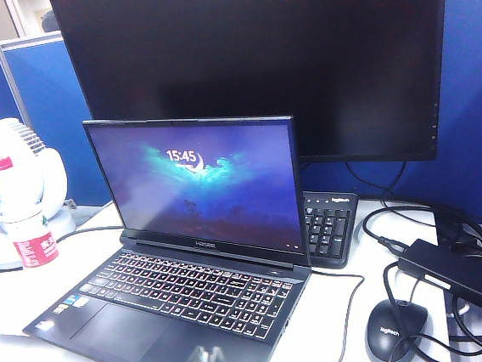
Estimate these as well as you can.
Find: distance between gripper tips and the mouse @ column 383, row 335. In cm, please. A rough figure will do.
39

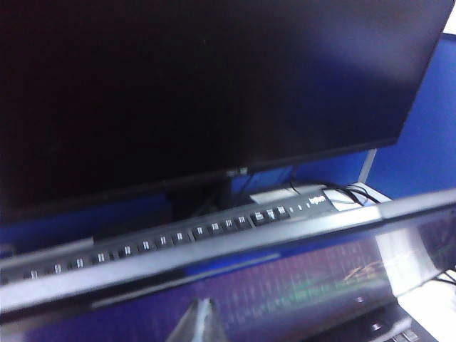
Find: distance between gripper tips and the white Hasee logo @ column 315, row 199. In cm, please. A rough figure will do.
41

